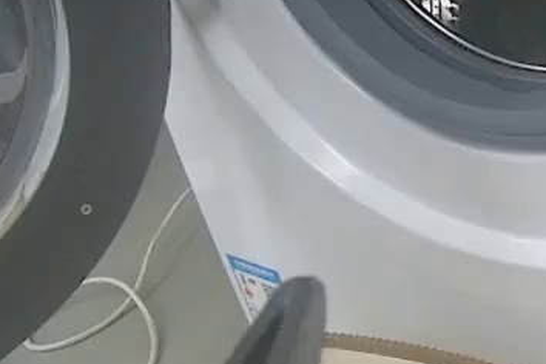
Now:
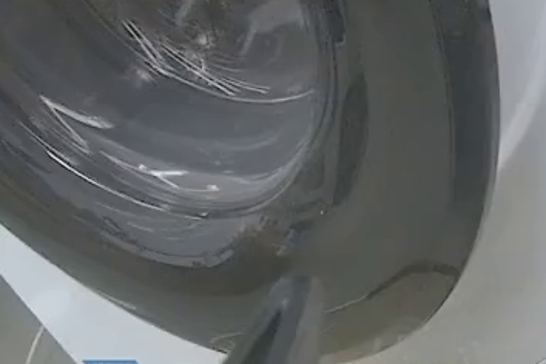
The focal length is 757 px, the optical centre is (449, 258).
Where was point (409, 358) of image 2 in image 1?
out of view
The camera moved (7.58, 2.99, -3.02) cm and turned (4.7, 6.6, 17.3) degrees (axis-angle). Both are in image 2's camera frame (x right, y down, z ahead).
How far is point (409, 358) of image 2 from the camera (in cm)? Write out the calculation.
Same point in image 1: out of view, so can't triangulate
Depth by eye ≈ 59.1 cm
